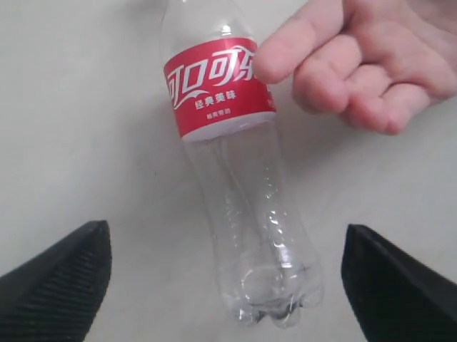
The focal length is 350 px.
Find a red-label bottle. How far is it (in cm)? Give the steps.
Pixel: (235, 179)
Edge pixels: (195, 172), (279, 150)
Span in pixels = √((279 − 195)² + (172 − 150)²) = 87 px
Physical span ≈ 6.2 cm
Depth = focal length × physical span / span in pixels = 350 × 6.2 / 87 = 24.9 cm
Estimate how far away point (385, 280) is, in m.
0.09
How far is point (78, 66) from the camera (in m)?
0.27
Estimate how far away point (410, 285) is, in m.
0.08
